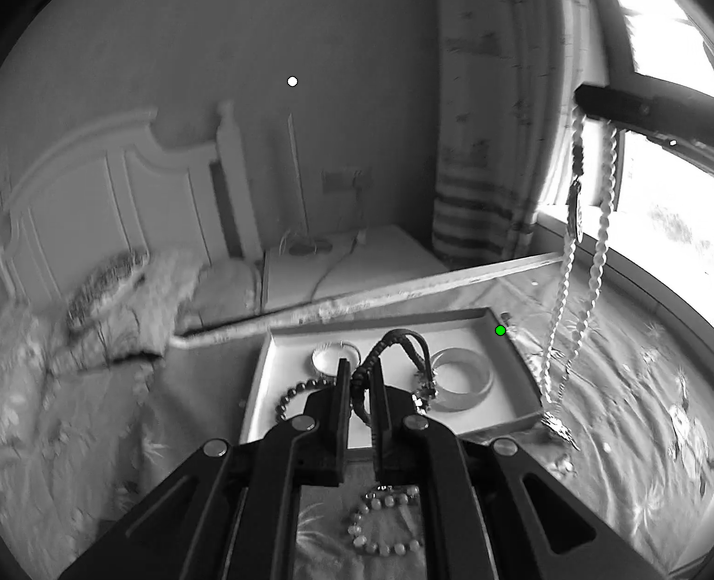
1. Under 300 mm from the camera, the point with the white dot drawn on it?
no
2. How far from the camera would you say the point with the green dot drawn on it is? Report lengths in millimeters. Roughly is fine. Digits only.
319
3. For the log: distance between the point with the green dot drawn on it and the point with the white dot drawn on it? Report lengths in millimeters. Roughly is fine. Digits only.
962
